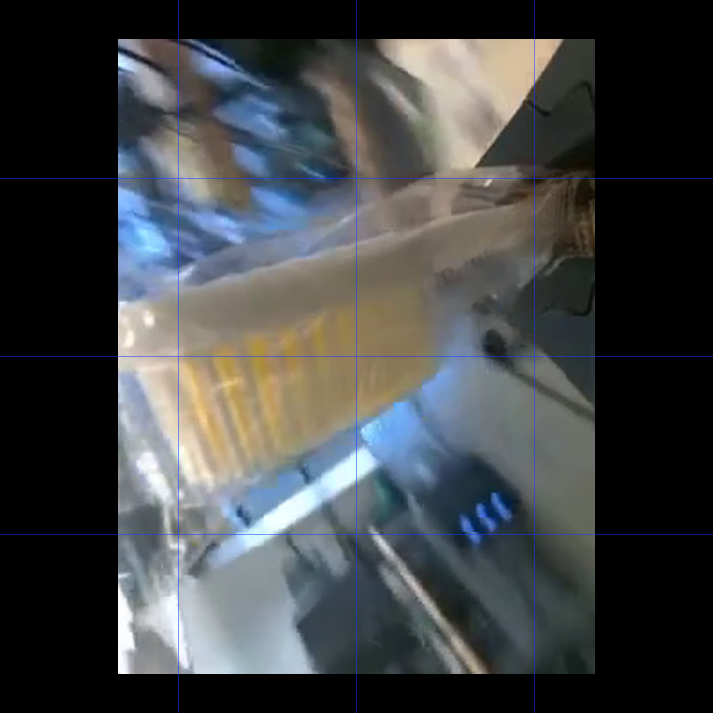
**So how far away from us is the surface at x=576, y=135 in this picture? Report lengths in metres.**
0.06 metres

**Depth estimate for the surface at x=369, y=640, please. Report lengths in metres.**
3.74 metres

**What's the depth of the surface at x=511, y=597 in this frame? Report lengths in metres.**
3.56 metres

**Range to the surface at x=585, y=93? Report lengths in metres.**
0.06 metres

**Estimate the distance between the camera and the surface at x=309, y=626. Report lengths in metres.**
3.88 metres

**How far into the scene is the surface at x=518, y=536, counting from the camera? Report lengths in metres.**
3.68 metres

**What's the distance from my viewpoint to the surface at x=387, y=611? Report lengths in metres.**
3.78 metres

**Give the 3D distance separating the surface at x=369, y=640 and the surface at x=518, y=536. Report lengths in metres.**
1.10 metres

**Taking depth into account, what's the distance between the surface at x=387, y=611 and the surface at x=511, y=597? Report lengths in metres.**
0.76 metres

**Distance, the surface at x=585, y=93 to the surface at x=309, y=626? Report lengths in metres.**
4.20 metres

